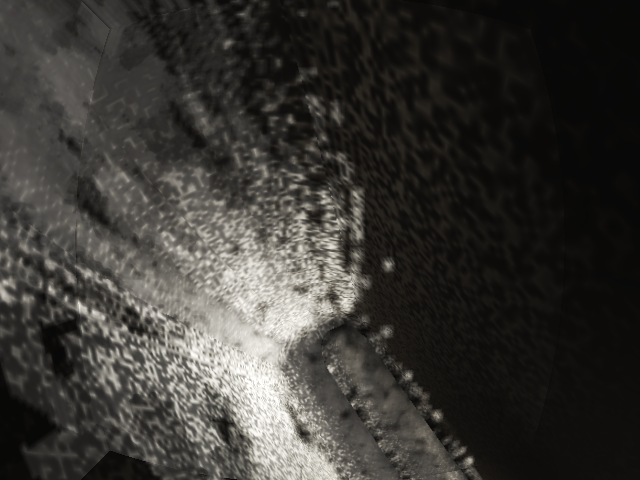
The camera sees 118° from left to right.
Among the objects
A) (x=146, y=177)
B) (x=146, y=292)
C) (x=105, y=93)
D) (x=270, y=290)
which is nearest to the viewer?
(x=105, y=93)

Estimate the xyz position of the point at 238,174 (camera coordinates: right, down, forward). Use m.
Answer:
(-0.051, -0.041, 0.189)

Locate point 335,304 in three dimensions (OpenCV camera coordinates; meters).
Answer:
(0.022, 0.090, 0.427)

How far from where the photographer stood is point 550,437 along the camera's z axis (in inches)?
3.89

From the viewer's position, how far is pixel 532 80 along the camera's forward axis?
0.045 m

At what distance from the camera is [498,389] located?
5.33 inches

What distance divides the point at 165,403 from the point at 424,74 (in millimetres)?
193

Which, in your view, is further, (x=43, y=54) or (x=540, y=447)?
(x=540, y=447)

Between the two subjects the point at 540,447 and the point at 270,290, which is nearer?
the point at 540,447

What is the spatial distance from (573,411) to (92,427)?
18.5 cm

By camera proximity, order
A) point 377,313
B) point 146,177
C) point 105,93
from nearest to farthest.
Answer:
point 105,93 < point 146,177 < point 377,313

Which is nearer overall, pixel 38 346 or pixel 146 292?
pixel 38 346

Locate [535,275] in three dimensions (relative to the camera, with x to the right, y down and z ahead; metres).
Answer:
(0.062, 0.010, 0.074)

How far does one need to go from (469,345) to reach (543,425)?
0.198 ft

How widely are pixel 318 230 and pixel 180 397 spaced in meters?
0.163

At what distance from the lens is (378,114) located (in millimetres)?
108

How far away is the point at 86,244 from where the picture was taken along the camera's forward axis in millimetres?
133

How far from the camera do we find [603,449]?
0.203 feet

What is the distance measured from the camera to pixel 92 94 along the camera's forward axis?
105 millimetres

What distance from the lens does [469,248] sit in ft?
0.335

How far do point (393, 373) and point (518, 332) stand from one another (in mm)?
361

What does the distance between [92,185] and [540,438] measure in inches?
10.53

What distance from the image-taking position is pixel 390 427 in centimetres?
38.0
